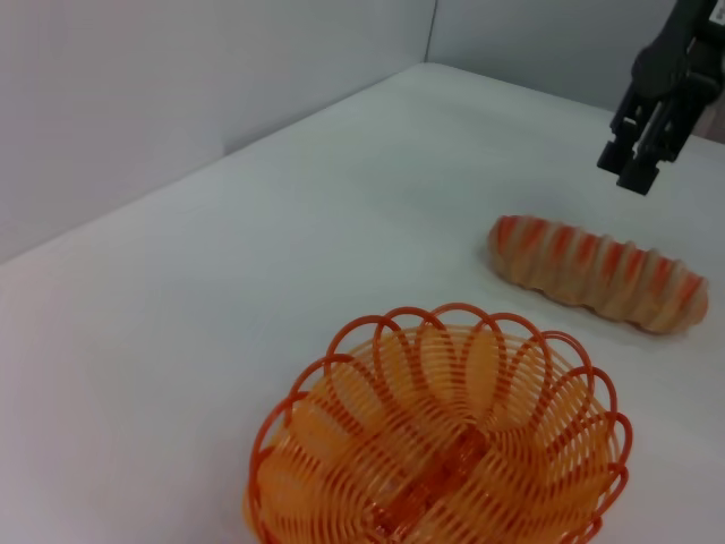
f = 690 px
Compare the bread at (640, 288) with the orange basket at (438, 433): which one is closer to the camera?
the orange basket
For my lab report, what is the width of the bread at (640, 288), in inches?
1.8 inches
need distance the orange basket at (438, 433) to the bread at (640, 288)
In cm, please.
17.3 centimetres
